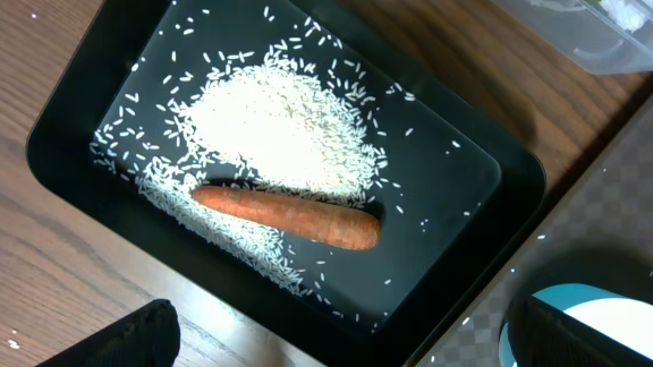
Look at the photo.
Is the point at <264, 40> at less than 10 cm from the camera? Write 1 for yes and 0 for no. 0
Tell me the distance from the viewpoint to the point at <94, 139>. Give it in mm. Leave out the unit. 257
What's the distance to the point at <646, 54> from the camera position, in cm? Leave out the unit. 18.9
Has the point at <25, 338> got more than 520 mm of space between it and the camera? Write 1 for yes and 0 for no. 0
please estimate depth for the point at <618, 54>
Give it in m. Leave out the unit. 0.209
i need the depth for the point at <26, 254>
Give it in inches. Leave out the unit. 10.9
